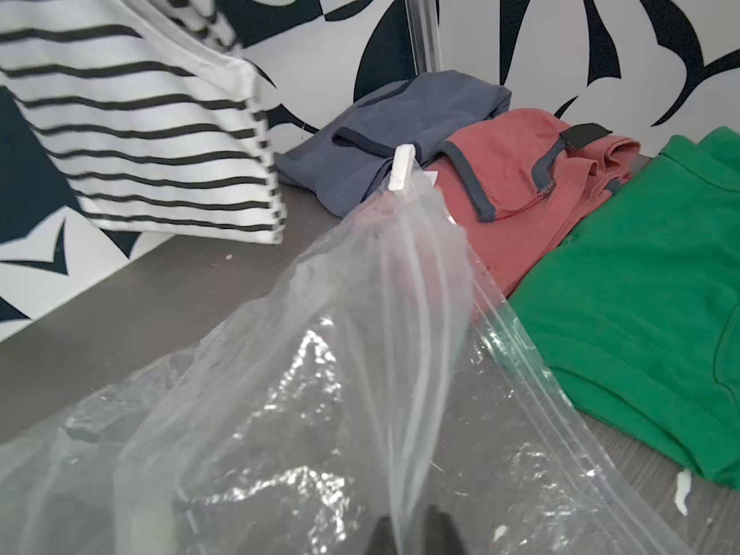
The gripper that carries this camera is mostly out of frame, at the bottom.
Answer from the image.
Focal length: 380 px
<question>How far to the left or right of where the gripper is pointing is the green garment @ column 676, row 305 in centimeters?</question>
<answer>21 to the right</answer>
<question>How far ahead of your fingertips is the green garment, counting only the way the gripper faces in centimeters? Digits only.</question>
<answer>21</answer>
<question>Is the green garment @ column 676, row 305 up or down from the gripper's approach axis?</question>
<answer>down</answer>
